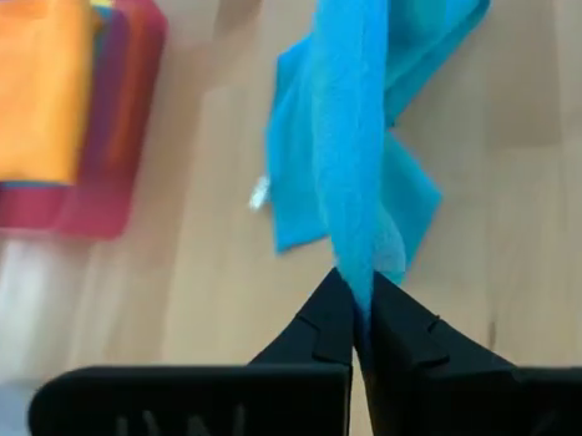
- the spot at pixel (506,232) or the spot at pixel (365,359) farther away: spot at pixel (506,232)
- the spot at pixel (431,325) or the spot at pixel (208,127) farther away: spot at pixel (208,127)
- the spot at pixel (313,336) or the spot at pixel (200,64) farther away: spot at pixel (200,64)
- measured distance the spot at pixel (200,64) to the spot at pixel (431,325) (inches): 15
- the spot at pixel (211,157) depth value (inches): 14
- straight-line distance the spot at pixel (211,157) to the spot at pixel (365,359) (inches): 11
